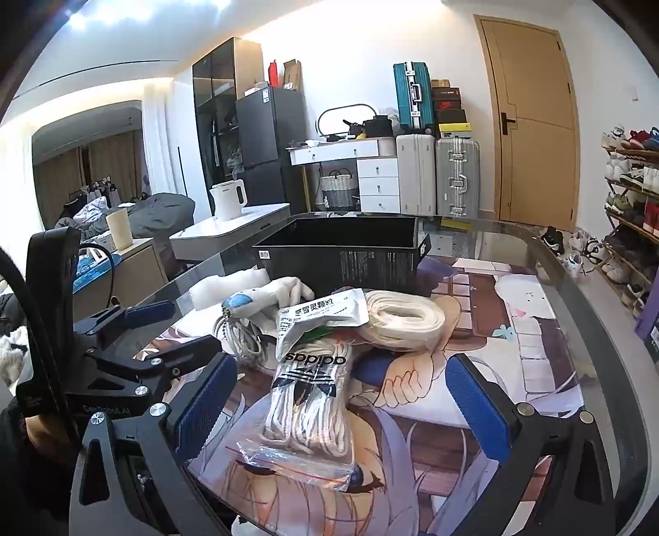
Taking depth into account, point 513,392 and point 204,413 are 20.0 cm apart.
The estimated distance from point 520,316 to point 398,173 is 184.9 cm.
Looking through the camera, point 520,316 is about 22.5 cm away.
Point 331,481 is at a depth of 10.2 cm.
As far as I can tell, point 513,392 is 14.9 cm from the camera.
